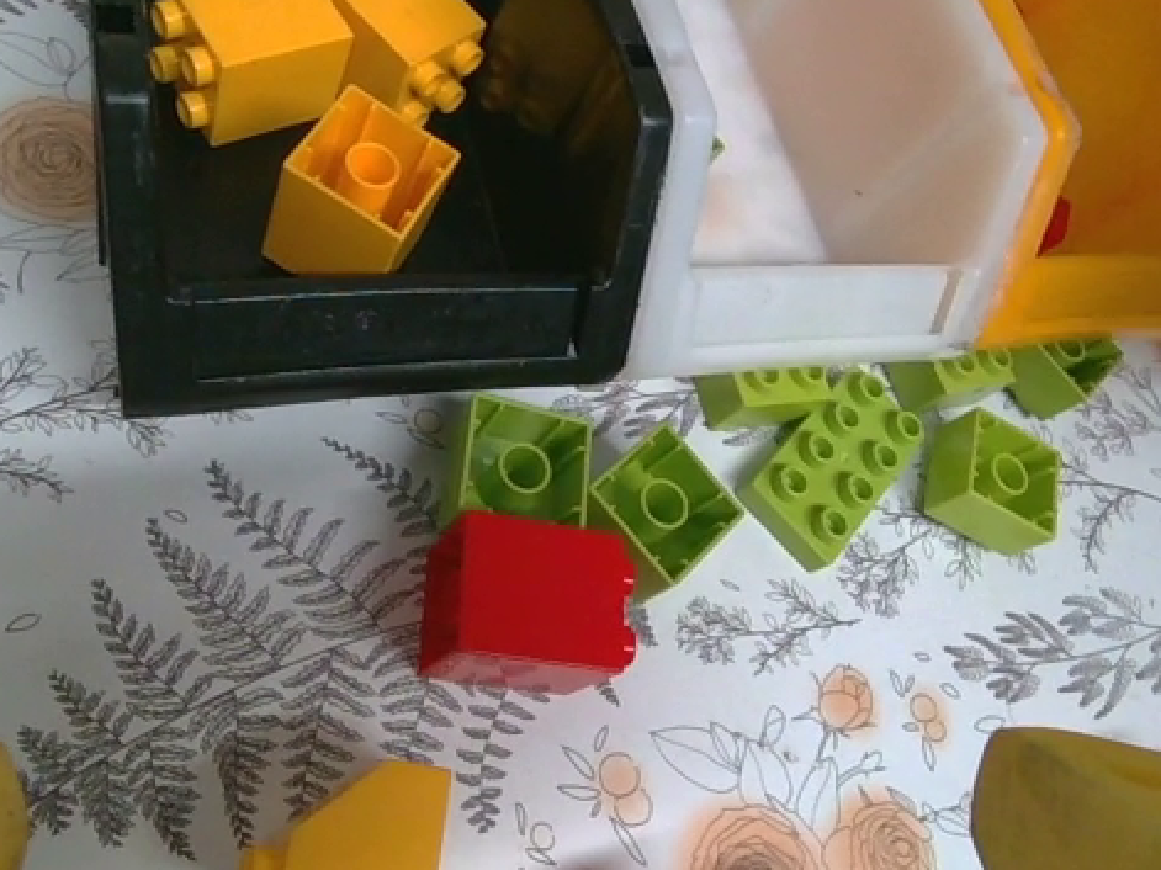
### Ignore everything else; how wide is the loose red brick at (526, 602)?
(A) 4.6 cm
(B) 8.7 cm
(A) 4.6 cm

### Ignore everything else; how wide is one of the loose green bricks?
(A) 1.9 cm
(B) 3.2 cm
(B) 3.2 cm

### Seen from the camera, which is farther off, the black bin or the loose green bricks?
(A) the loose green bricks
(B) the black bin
(A) the loose green bricks

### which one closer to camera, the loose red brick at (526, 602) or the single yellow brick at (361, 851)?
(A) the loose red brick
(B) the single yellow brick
(B) the single yellow brick

